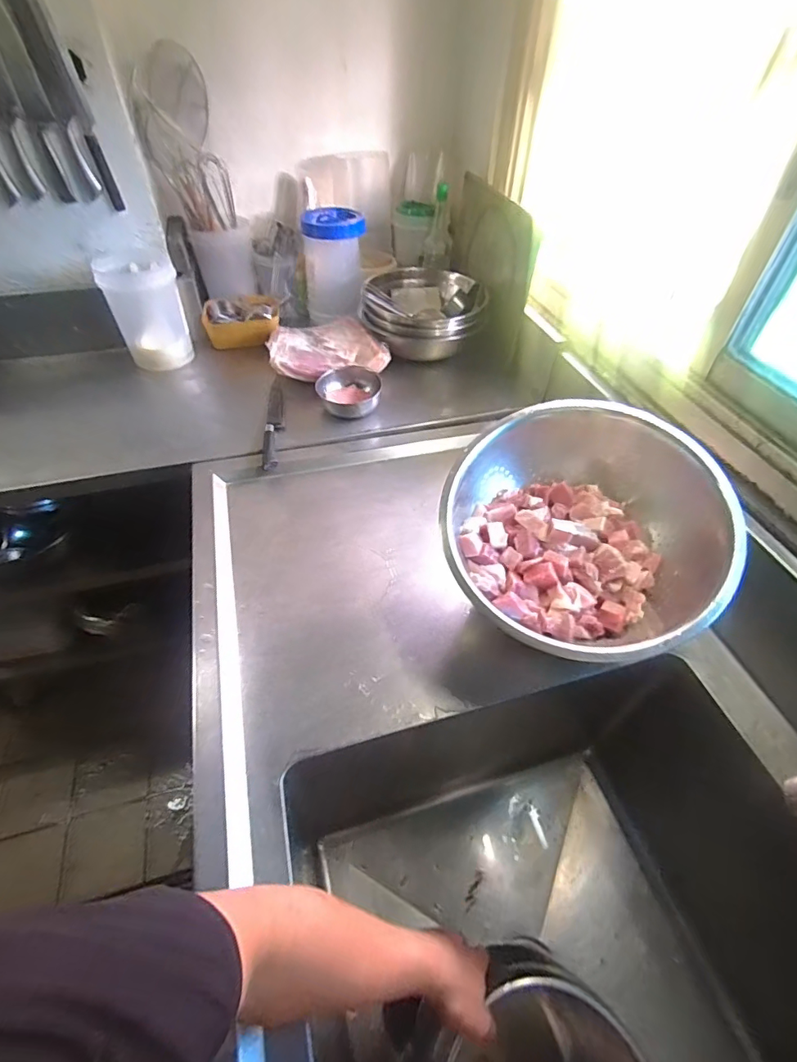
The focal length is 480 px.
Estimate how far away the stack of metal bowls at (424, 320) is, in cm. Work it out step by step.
Edges: (359, 314), (484, 314)
Real size ≈ 33.4 cm
Apparent size = 484 − 359 = 125 px
Distance from the camera = focal length × real size ÷ apparent size = 480 × 33.4 ÷ 125 = 128.3 cm
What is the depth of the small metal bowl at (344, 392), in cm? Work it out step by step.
Edges: (314, 389), (381, 389)
Real size ≈ 15.2 cm
Apparent size = 381 − 314 = 67 px
Distance from the camera = focal length × real size ÷ apparent size = 480 × 15.2 ÷ 67 = 108.9 cm
